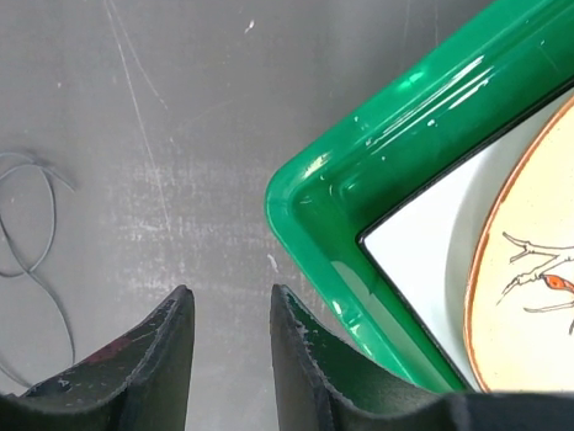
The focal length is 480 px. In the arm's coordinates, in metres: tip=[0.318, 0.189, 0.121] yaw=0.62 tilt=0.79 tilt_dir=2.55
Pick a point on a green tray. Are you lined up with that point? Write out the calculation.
Green tray: pixel (568, 16)
Where the gripper would land if lowered straight down: (303, 239)
Offset right in the image ≈ 0.108 m
Offset up in the image ≈ 0.100 m
Image right, in the arm's axes = (cos(yaw), sin(yaw)) = (cos(0.62), sin(0.62)) = (0.814, 0.581)
Image up, in the arm's axes = (-sin(yaw), cos(yaw)) = (-0.581, 0.814)
Move = offset right × image right + offset up × image up = 0.108 × (0.814, 0.581) + 0.100 × (-0.581, 0.814) = (0.030, 0.144) m
Goal = tip + move = (0.318, 0.189) + (0.030, 0.144) = (0.348, 0.333) m
Distance to move = √(0.030² + 0.144²) = 0.147 m
Lined up (within 0.02 m)? 0.147 ≥ 0.02, so no
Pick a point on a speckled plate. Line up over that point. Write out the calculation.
Speckled plate: pixel (552, 320)
Where the gripper would land if lowered straight down: (303, 239)
Offset right in the image ≈ 0.110 m
Offset up in the image ≈ -0.023 m
Image right, in the arm's axes = (cos(yaw), sin(yaw)) = (cos(0.62), sin(0.62)) = (0.814, 0.581)
Image up, in the arm's axes = (-sin(yaw), cos(yaw)) = (-0.581, 0.814)
Move = offset right × image right + offset up × image up = 0.110 × (0.814, 0.581) + (-0.023) × (-0.581, 0.814) = (0.103, 0.045) m
Goal = tip + move = (0.318, 0.189) + (0.103, 0.045) = (0.421, 0.234) m
Distance to move = √(0.103² + 0.045²) = 0.112 m
Lined up before the move (within 0.02 m)? 0.112 ≥ 0.02, so no
